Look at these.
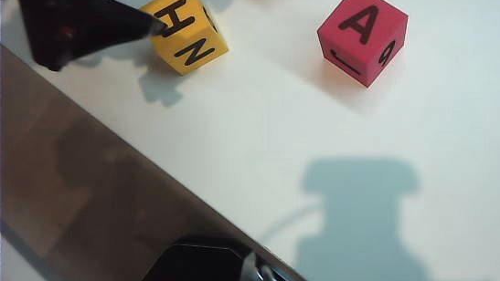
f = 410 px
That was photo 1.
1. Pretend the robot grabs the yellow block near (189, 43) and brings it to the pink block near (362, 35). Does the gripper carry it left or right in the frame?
right
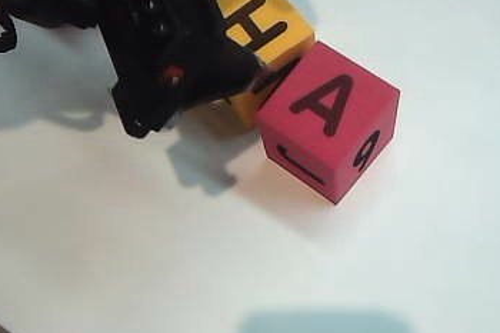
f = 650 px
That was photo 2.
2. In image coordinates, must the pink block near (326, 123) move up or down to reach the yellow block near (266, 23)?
up
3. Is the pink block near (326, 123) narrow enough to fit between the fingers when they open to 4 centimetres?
No
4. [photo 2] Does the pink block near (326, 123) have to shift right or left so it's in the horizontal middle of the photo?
left
